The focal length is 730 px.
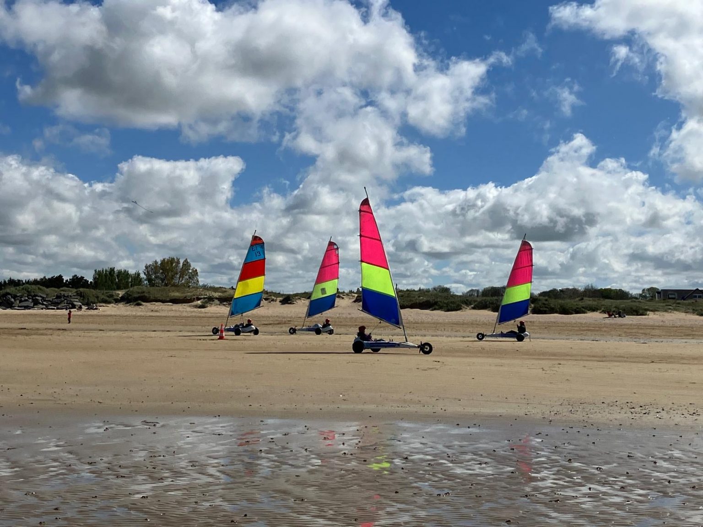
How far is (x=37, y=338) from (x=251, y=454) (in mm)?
22077

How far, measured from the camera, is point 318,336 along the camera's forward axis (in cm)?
3259

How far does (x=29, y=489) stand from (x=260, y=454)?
2.69m

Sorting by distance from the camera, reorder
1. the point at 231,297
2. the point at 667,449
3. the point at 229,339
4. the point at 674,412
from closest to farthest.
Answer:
the point at 667,449, the point at 674,412, the point at 229,339, the point at 231,297

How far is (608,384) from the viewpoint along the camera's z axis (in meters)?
15.9

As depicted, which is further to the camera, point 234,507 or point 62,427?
point 62,427

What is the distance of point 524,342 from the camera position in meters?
30.5

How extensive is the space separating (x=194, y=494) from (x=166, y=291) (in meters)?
62.2

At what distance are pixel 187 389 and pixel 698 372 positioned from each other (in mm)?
12562

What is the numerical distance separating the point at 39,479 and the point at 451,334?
29355mm

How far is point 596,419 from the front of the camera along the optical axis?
455 inches

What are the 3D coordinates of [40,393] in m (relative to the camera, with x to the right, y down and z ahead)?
(-5.87, 2.46, 13.75)

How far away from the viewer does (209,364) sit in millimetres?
18672

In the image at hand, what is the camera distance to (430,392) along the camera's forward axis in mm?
14336

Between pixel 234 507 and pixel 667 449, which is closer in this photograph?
pixel 234 507

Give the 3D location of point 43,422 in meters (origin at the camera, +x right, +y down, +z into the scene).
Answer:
(-4.55, 2.36, 10.79)

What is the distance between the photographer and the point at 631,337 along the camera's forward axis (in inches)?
1323

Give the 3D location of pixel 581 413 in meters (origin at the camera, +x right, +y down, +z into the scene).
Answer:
(3.84, 2.50, 12.15)

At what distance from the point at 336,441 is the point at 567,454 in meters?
2.93

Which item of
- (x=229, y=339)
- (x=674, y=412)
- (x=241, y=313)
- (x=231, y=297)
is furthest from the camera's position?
(x=231, y=297)

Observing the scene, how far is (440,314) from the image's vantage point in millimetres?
51531

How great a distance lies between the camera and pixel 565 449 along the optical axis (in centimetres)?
921
